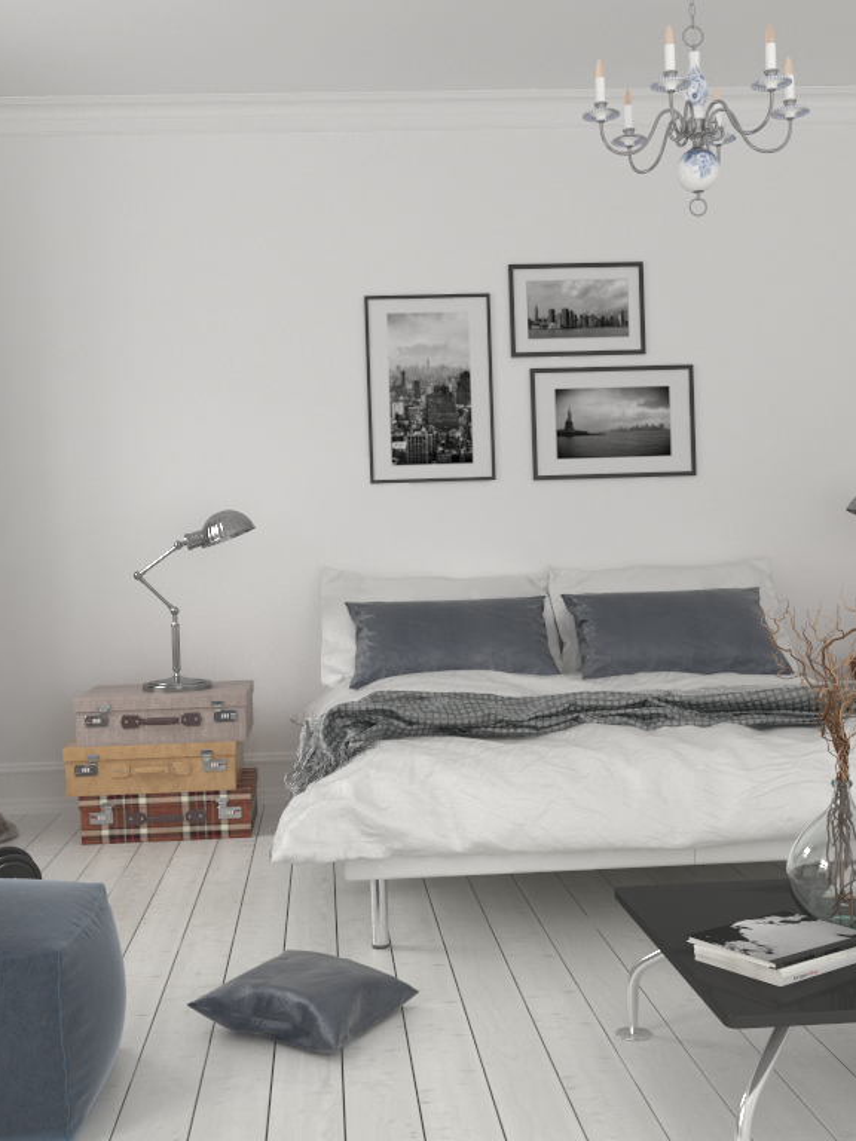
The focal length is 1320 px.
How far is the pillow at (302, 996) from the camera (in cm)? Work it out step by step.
Edges: (189, 1004), (416, 990)
Actual size ≈ 51.7 cm
Size in pixels = sqrt((416 - 189)^2 + (1004 - 990)^2) = 227 px
Depth = focal length * actual size / size in pixels = 1320 * 51.7 / 227 = 300.6 cm
